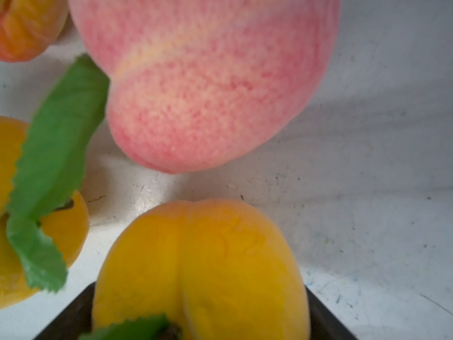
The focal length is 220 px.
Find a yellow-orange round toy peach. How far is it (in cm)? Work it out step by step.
Location: (199, 262)
Edge pixels: (97, 281), (302, 281)
Size in pixels = 302 − 97 = 205 px
Actual size ≈ 6.6 cm
Depth = focal length × actual size / size in pixels = 220 × 6.6 / 205 = 7.1 cm
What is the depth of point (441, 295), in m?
0.107
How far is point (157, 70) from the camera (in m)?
0.048
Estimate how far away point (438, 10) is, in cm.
8.6
